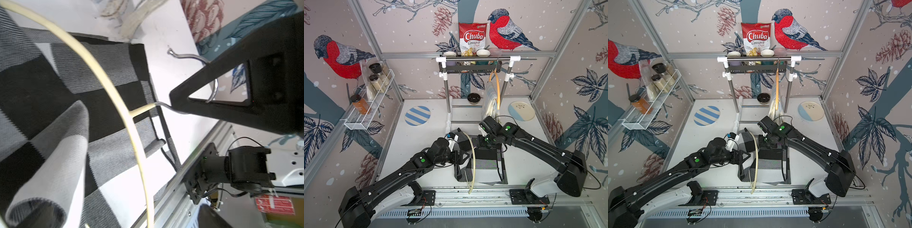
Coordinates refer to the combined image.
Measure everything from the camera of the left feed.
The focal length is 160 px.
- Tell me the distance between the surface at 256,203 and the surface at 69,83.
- Straight-line distance, the surface at 256,203 to the surface at 69,83: 0.804 m.
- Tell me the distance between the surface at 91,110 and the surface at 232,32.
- Straight-line distance, the surface at 91,110 to the surface at 232,32: 0.598 m.
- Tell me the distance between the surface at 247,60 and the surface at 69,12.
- Straight-line distance, the surface at 247,60 to the surface at 69,12: 0.282 m.
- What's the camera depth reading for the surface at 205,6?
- The camera depth at the surface at 205,6 is 0.646 m.
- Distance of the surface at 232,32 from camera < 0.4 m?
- no
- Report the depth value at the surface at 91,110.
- The surface at 91,110 sits 0.241 m from the camera.
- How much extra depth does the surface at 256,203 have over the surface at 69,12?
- The camera's distance to the surface at 256,203 is greater than its distance to the surface at 69,12 by 0.435 m.
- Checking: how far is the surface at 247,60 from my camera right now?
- From the viewpoint of this photo, the surface at 247,60 is 0.120 m away.
